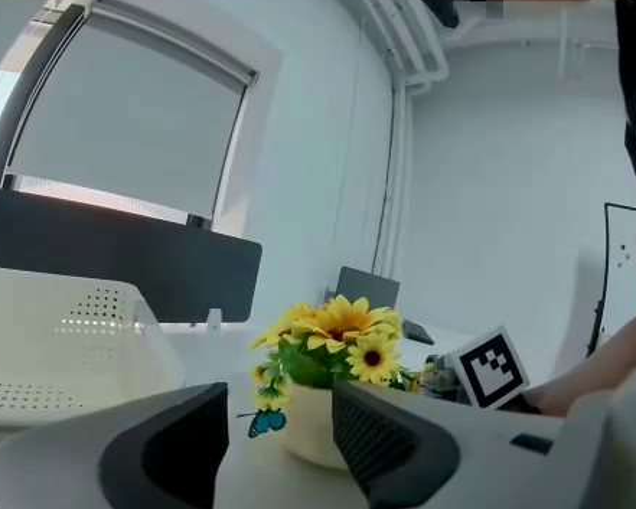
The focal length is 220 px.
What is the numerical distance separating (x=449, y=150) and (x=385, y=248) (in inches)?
43.73

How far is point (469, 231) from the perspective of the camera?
1.62 metres

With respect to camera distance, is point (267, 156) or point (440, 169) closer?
point (267, 156)

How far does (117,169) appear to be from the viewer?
0.44 metres

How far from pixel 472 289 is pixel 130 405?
201.0cm

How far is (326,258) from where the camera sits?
40.93 inches

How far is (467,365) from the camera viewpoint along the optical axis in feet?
0.53

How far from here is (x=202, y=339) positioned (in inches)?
17.89

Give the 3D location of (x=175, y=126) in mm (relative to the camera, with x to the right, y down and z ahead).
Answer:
(-429, -424, 555)

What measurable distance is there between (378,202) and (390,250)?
308mm

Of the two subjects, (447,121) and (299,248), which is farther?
(447,121)

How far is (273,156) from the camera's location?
2.571 feet

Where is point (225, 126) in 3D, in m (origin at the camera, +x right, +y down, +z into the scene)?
(-0.311, -0.470, 0.687)

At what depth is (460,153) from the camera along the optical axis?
1.65m

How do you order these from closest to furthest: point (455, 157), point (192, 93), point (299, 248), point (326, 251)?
point (192, 93)
point (299, 248)
point (326, 251)
point (455, 157)

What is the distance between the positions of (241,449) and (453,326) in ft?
6.12

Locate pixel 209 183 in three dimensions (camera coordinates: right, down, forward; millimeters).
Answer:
(-355, -248, 667)

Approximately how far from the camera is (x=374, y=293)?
1.20 metres

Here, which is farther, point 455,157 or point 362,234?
point 455,157

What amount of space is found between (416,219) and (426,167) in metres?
0.45

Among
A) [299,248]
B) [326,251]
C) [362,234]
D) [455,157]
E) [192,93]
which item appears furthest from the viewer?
[455,157]

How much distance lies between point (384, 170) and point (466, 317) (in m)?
1.28

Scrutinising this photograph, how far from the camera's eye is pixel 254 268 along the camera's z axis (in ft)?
2.03
